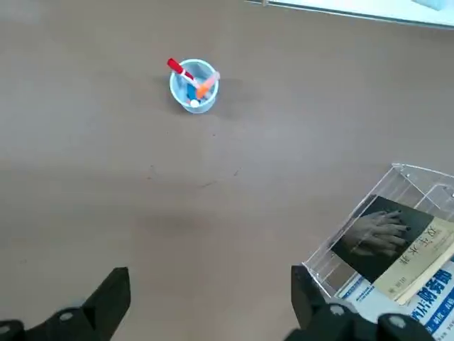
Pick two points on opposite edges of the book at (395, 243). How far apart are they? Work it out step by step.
Real size ≈ 16.1 cm
Endpoints: (366, 278), (422, 212)
Size in pixels = √((422 − 366)² + (278 − 212)²) = 87 px
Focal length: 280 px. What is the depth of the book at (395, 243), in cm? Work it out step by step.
Depth = focal length × real size / size in pixels = 280 × 16.1 / 87 = 51.8 cm
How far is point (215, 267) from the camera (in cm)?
62.9
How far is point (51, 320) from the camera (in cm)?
9.4
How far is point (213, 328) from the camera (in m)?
0.64
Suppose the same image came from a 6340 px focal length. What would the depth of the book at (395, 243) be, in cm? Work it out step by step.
Depth = focal length × real size / size in pixels = 6340 × 16.1 / 87 = 1173.3 cm
